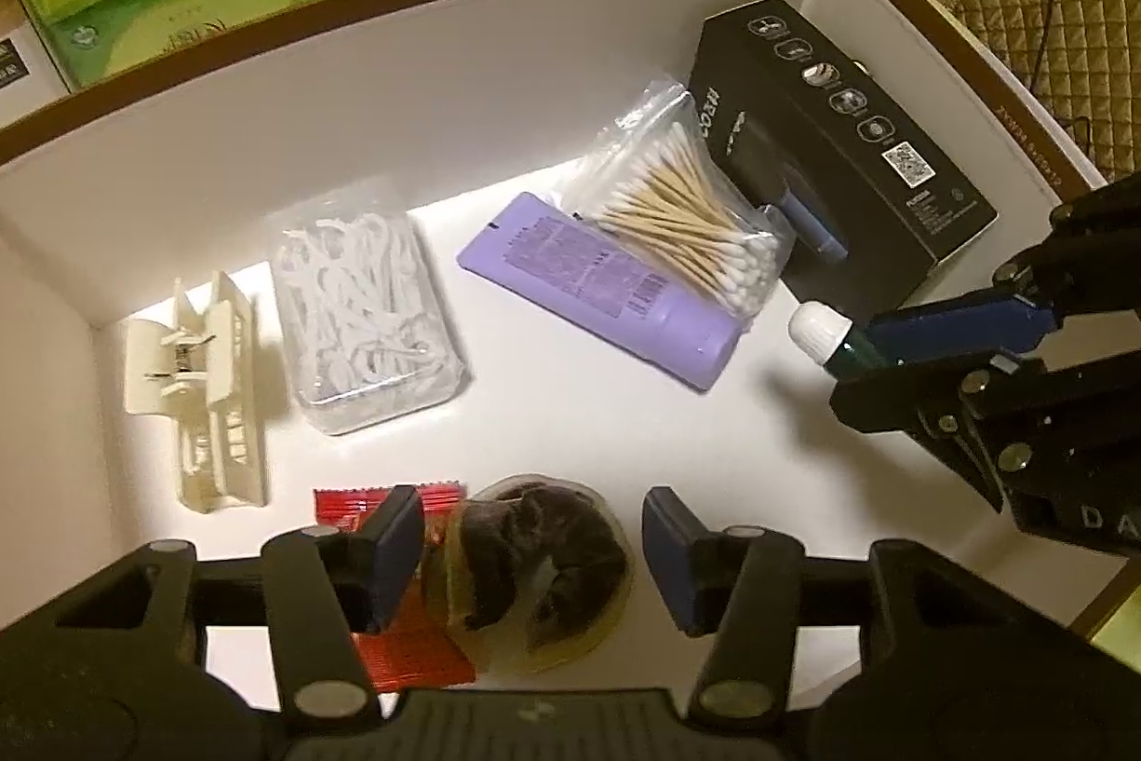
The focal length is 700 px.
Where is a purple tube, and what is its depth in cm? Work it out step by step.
Pixel: (567, 267)
Edge pixels: (583, 327), (623, 249)
Apparent span = √((623 - 583)² + (327 - 249)²) = 88 px
Real span ≈ 3.3 cm
Distance = focal length · real span / apparent span = 700 · 3.3 / 88 = 26.2 cm
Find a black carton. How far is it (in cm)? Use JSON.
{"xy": [794, 120], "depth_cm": 22.6}
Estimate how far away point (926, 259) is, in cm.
19.9
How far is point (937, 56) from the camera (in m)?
0.206
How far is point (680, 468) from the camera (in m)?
0.245
